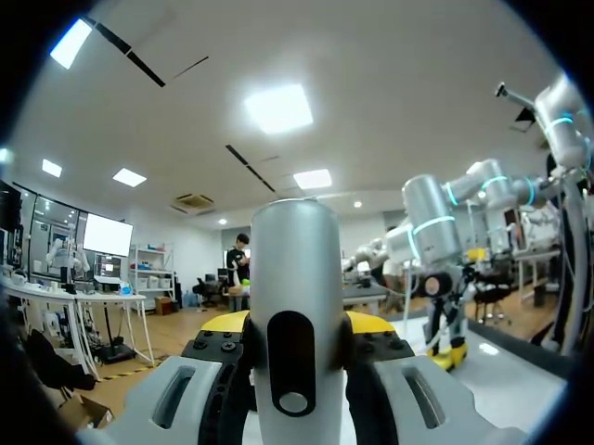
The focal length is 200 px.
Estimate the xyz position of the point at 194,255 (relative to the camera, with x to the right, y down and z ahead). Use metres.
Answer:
(-3.027, 0.749, 4.949)

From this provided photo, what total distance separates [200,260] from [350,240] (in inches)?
166.04

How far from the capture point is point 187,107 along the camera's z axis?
1.556m

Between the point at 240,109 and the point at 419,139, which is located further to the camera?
the point at 419,139

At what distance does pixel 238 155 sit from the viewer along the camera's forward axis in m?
2.606

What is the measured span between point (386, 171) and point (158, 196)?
4672mm

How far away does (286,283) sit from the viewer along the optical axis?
3.29 inches

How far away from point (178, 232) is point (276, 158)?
3638 millimetres

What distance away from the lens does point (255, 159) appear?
279.5 centimetres

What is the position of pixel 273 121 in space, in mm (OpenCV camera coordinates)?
(-308, -1171, 1908)

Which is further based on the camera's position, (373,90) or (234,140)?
(234,140)

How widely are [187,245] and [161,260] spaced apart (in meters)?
0.945

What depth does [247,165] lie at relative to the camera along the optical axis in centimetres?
291.0

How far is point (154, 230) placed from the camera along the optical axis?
12.905 ft

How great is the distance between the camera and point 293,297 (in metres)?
0.082

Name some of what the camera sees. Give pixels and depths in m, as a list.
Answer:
- probe (294, 268): 0.086 m

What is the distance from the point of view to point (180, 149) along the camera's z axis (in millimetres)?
2208

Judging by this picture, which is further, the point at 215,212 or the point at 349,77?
the point at 215,212
